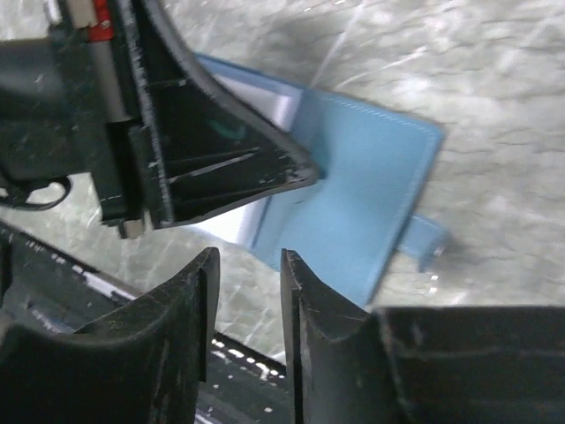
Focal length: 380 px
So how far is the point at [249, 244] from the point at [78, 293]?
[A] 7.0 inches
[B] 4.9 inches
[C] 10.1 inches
[A] 7.0 inches
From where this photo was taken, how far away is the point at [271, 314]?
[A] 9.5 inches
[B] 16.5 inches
[A] 9.5 inches
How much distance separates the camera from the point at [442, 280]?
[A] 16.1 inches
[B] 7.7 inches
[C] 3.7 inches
[B] 7.7 inches
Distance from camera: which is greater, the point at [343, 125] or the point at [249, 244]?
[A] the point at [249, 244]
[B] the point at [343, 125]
[A] the point at [249, 244]
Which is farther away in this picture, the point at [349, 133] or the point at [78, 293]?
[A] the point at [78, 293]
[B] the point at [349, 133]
[A] the point at [78, 293]
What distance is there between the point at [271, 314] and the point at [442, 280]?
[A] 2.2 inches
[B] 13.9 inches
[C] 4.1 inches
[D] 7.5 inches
[C] 4.1 inches
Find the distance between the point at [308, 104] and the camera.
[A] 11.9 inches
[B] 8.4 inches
[B] 8.4 inches
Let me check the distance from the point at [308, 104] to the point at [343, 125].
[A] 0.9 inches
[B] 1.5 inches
[A] 0.9 inches
